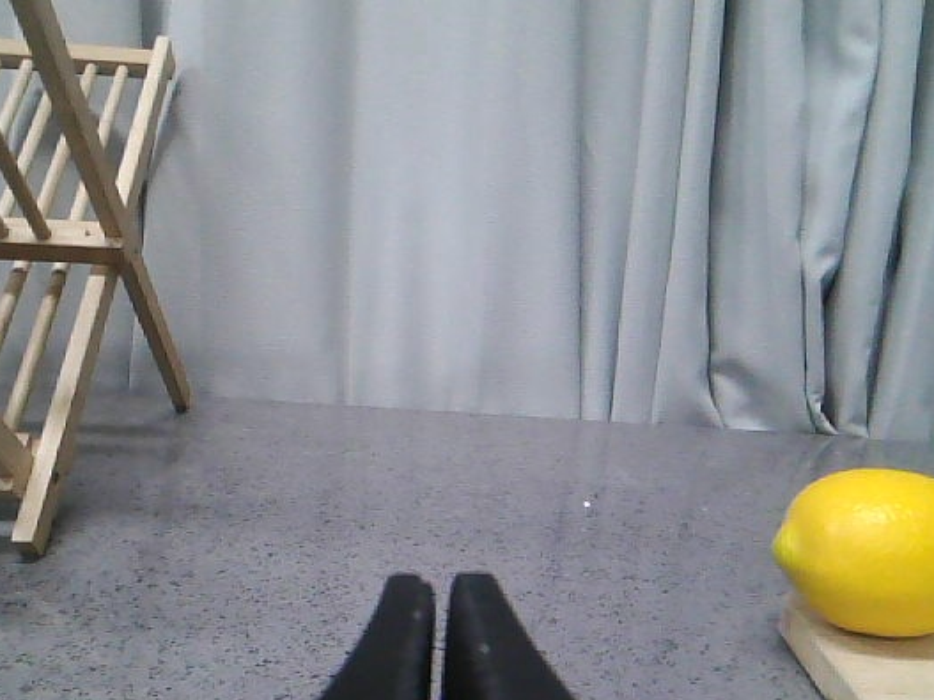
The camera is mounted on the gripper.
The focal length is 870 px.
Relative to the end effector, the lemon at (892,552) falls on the right.
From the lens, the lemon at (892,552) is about 0.32m away.
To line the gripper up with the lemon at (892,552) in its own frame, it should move 0.17m right and 0.10m down.
